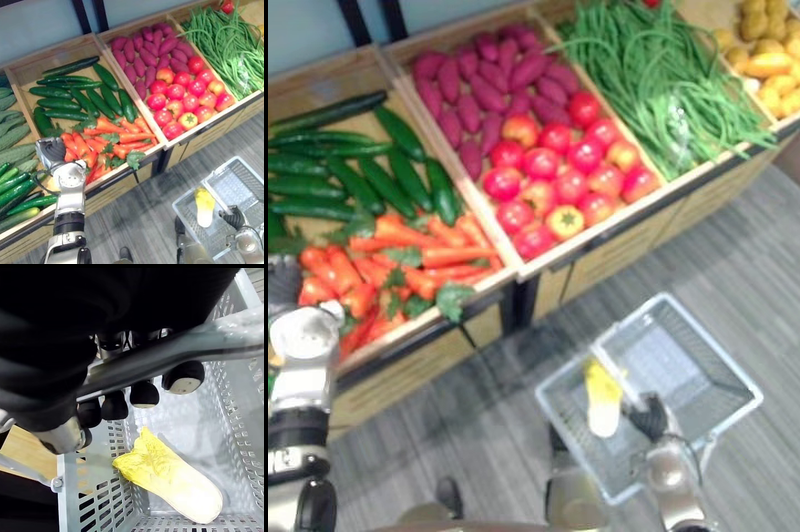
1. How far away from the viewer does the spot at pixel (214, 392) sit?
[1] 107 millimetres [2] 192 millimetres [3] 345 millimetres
[3]
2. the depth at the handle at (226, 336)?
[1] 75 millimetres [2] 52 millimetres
[1]
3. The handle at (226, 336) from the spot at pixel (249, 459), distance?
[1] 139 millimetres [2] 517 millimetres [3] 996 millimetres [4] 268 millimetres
[4]
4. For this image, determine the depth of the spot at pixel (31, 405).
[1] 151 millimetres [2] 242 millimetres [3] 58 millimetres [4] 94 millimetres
[3]
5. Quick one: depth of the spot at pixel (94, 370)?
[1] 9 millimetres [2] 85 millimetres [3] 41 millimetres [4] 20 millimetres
[2]
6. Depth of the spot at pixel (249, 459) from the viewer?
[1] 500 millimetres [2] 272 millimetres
[2]
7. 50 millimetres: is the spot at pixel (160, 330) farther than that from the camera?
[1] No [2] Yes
[2]
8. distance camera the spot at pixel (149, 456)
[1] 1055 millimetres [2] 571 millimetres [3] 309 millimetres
[3]
